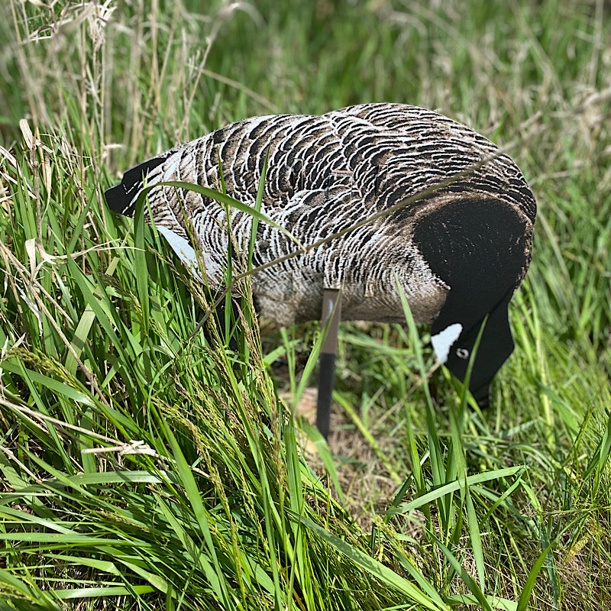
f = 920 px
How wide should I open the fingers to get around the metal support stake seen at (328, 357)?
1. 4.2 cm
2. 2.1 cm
2.
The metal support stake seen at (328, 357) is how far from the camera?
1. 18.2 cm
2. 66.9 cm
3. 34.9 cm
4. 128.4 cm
4.
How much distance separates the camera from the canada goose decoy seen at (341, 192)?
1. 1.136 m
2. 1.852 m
1.
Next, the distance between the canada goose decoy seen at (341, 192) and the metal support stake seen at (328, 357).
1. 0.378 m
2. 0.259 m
2.
